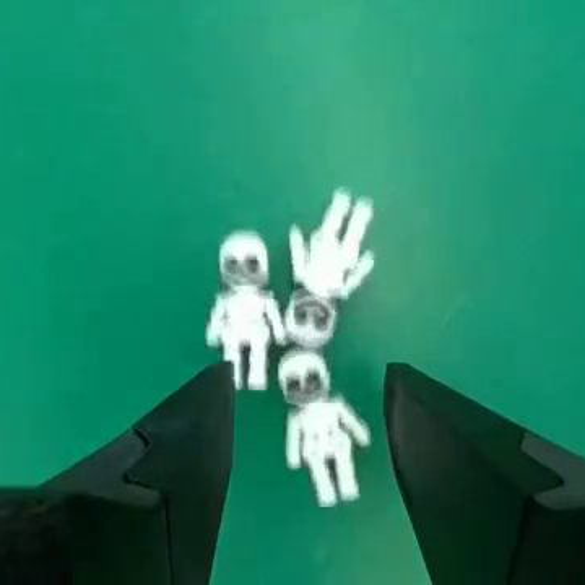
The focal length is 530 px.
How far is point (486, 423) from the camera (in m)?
0.076
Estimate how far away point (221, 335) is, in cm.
12.3
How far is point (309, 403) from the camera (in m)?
0.123
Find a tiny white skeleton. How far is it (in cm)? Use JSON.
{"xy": [244, 325], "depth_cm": 12.2}
